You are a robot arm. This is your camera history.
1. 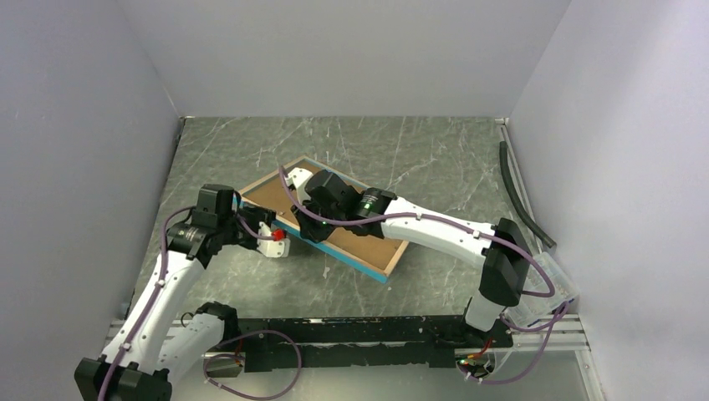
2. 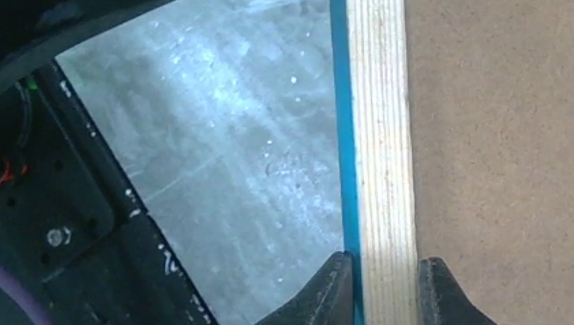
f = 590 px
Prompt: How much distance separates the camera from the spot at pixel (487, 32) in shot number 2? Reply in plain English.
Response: Looks like 15.9 cm.

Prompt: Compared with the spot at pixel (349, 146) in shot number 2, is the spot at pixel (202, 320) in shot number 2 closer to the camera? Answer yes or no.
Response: no

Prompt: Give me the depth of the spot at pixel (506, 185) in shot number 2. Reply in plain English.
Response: Maybe 16.7 cm.

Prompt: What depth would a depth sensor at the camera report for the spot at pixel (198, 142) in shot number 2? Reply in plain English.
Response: Around 35.9 cm.

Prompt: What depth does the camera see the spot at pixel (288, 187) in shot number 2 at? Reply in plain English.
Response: Depth: 33.8 cm.

